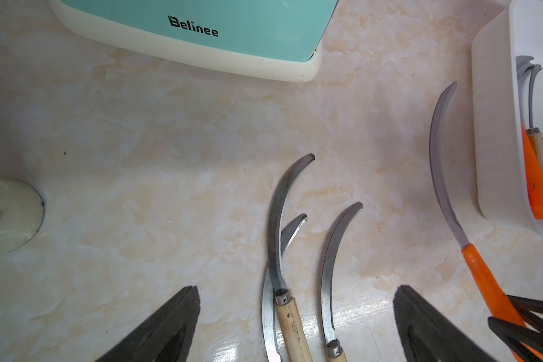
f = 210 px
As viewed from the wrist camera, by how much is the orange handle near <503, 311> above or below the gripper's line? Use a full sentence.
Aligning the fingers with the orange handle near <503, 311>, as seen in the wrist camera, takes a vertical move of 109 millimetres down.

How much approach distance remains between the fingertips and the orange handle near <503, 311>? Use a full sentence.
Along the gripper's pointing direction, the orange handle near <503, 311> lies ahead of the fingertips by 64 millimetres.

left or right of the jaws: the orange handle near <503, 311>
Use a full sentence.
To center on the orange handle near <503, 311>, the arm must translate right.

